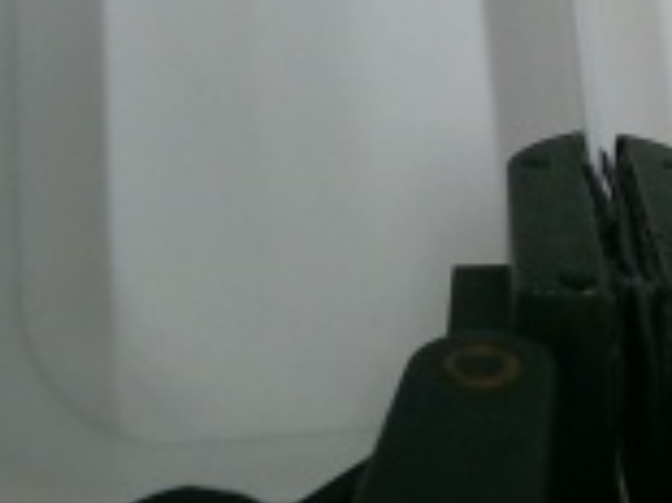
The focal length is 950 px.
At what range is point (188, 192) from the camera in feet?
0.683

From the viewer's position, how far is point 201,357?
205mm

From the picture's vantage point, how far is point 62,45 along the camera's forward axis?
0.214 meters

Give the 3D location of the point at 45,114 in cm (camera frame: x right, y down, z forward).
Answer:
(-6.0, -3.0, 21.4)

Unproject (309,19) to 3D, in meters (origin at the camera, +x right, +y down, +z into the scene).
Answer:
(-0.005, -0.050, 0.206)

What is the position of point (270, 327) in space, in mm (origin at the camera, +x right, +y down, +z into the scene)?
(-12, 15, 202)

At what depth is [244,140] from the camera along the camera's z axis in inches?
8.15

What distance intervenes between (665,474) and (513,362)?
0.72 inches

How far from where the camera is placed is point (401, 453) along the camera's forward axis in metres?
0.063

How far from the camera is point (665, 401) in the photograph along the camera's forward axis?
0.248ft

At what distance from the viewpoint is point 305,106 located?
205mm

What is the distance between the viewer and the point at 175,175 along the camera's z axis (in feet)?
0.686

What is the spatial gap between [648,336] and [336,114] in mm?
133

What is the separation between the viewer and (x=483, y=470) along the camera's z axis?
0.061 metres
